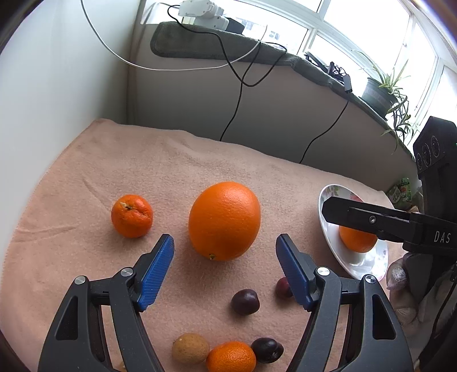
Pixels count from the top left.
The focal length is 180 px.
For the pink towel versus the large orange at [224, 217], the deeper object is the pink towel.
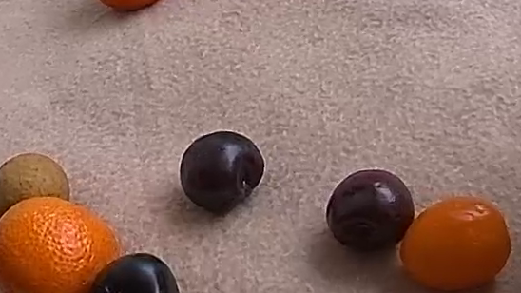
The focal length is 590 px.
For the small brown fruit at [28, 175] versus the dark plum at [373, 209], the deeper object is the small brown fruit.
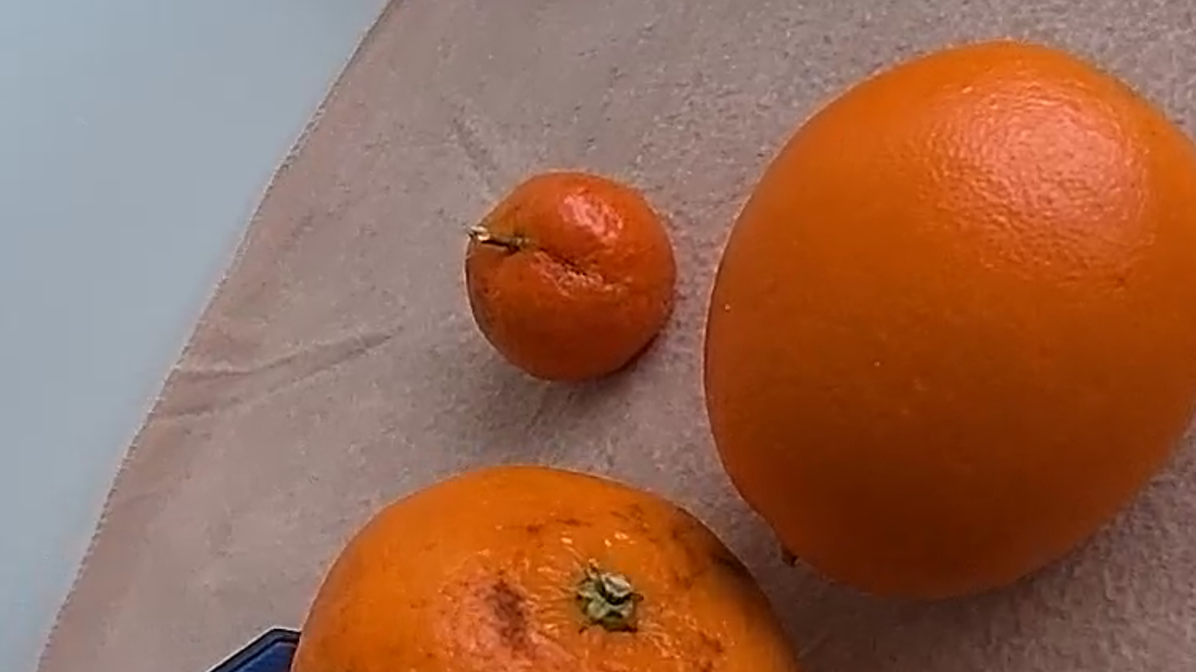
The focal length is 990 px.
For the large orange at [967, 327] versus the small orange fruit at [567, 269], the deeper object is the small orange fruit.
